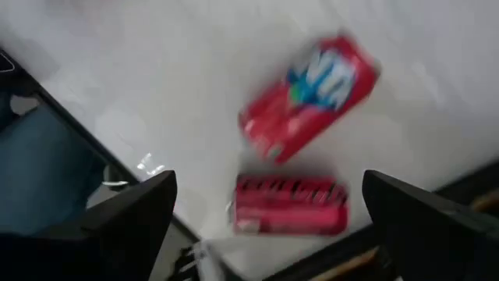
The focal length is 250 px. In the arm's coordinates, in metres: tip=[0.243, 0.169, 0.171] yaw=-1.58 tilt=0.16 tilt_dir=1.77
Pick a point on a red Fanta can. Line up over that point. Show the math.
Red Fanta can: at (307, 98)
Going straight down, the gripper lands at: (282, 109)
Error right in the picture ≈ 0.020 m
Error up in the picture ≈ 0.011 m
Picture right, in the arm's axes = (cos(yaw), sin(yaw)) = (cos(-1.58), sin(-1.58)) = (-0.009, -1.000)
Picture up, in the arm's axes = (-sin(yaw), cos(yaw)) = (1.000, -0.009)
Move = error right * picture right + error up * picture up = 0.020 * (-0.009, -1.000) + 0.011 * (1.000, -0.009) = (0.011, -0.020) m
Goal = tip + move = (0.243, 0.169) + (0.011, -0.020) = (0.254, 0.149) m
Distance to move = sqrt(0.011^2 + (-0.020)^2) = 0.023 m
Lined up already (within 0.02 m)? 0.023 >= 0.02, so no
